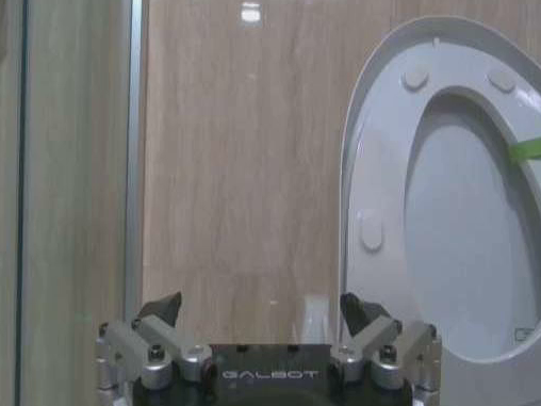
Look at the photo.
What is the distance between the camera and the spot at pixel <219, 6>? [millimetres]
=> 819mm
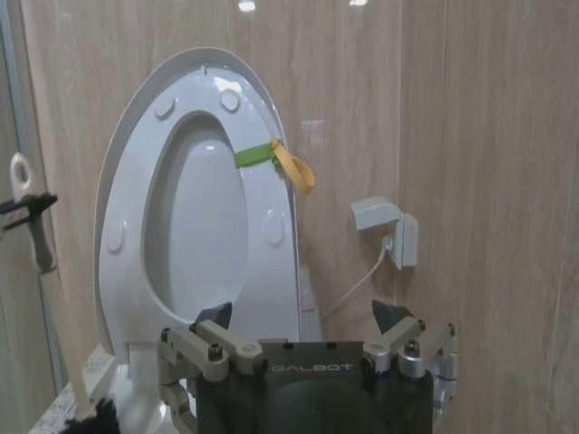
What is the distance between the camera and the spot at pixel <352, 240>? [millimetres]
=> 875mm
